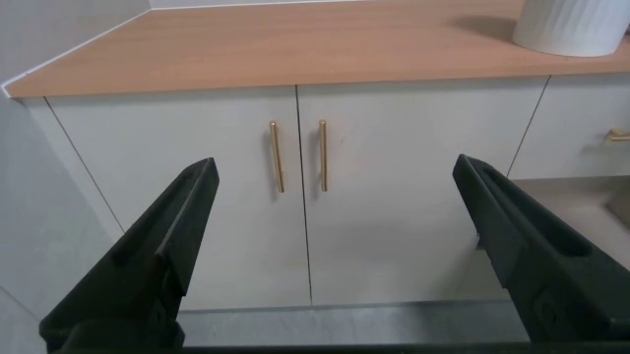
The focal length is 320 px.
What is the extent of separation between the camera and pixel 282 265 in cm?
77.7

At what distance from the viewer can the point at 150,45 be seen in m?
0.627

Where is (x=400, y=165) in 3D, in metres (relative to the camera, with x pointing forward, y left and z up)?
(0.595, -0.160, 0.027)

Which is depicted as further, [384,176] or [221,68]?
[384,176]

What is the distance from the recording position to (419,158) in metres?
0.587

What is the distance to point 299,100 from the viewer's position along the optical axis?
1.659ft

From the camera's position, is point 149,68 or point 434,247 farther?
point 434,247

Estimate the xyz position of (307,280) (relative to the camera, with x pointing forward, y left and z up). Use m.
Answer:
(0.823, 0.015, -0.258)

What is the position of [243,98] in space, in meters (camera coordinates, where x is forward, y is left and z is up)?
(0.502, 0.109, 0.127)

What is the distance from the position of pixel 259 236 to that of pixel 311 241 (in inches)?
4.59

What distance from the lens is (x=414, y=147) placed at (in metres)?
0.568

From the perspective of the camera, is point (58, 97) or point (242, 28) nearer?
point (58, 97)

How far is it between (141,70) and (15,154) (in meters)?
0.236

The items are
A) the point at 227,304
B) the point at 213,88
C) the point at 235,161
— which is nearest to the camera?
the point at 213,88

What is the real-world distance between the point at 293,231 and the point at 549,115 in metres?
0.522

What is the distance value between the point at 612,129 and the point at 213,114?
0.689 m

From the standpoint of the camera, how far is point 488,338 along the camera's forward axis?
90.5 centimetres

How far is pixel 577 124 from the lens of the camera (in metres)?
0.549

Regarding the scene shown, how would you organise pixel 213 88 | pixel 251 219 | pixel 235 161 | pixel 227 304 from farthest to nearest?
pixel 227 304, pixel 251 219, pixel 235 161, pixel 213 88

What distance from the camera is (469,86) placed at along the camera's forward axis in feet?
1.628

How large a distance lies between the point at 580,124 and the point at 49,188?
928 mm

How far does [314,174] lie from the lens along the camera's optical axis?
0.605m

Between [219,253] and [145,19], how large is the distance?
621 millimetres
